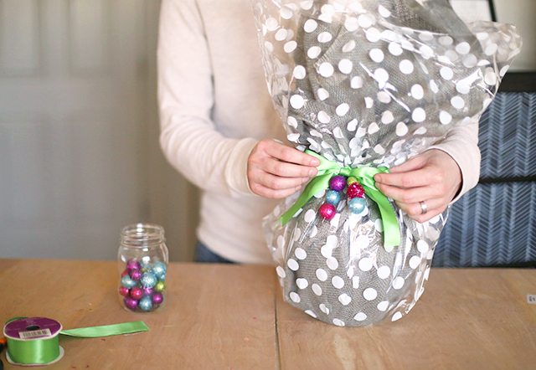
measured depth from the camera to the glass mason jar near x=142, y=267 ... 1.58 m
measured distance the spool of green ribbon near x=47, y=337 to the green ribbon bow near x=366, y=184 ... 0.48 m
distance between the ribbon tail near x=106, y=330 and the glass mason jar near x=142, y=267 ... 0.13 m
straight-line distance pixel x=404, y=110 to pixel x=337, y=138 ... 0.10 m
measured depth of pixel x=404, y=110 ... 1.40 m
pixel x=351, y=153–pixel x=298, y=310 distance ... 0.27 m
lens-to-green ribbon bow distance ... 1.47 m
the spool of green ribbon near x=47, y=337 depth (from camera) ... 1.39 m
